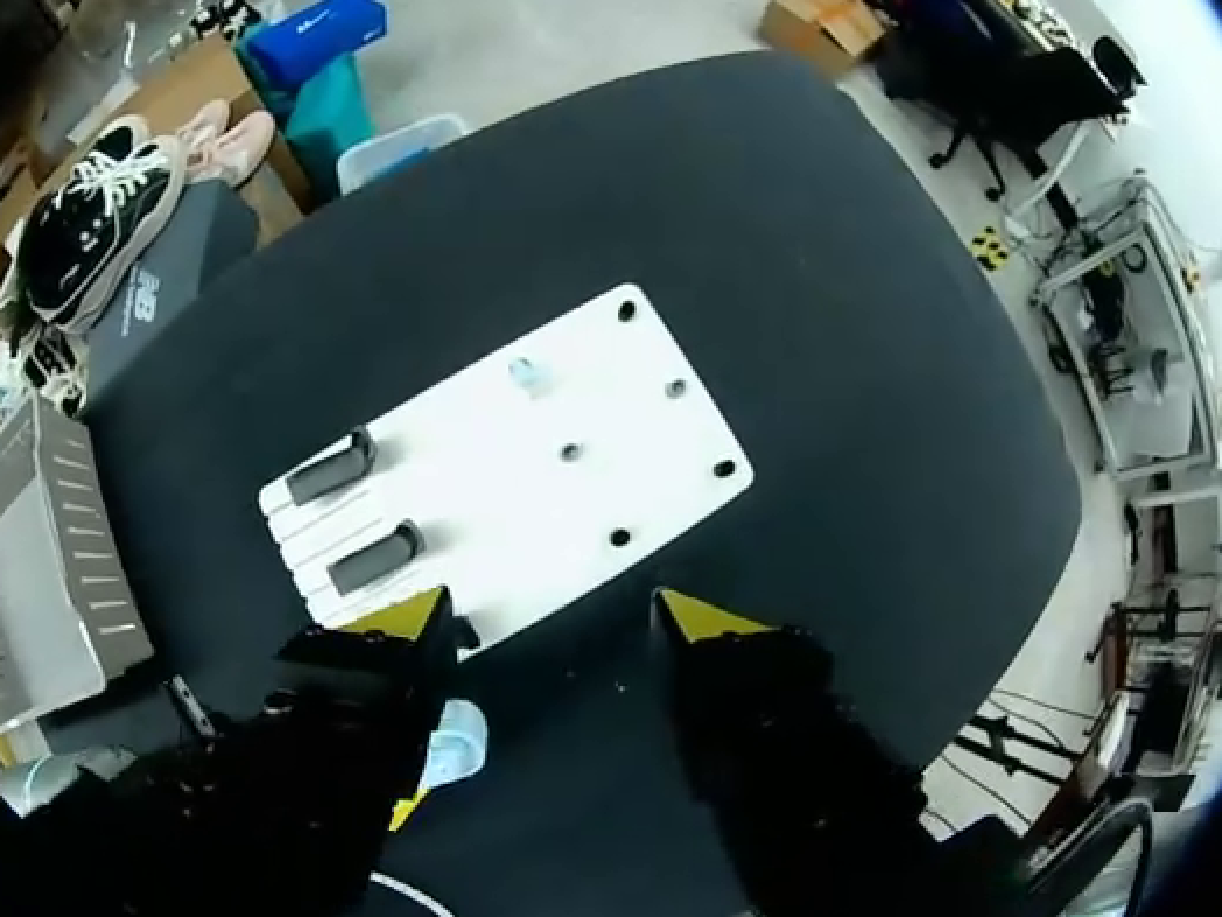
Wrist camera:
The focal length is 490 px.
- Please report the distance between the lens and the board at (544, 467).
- 30.1 cm.
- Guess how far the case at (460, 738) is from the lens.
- 14.4 cm.
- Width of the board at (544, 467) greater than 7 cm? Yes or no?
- Yes.
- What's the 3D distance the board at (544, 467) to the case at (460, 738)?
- 17.9 cm.
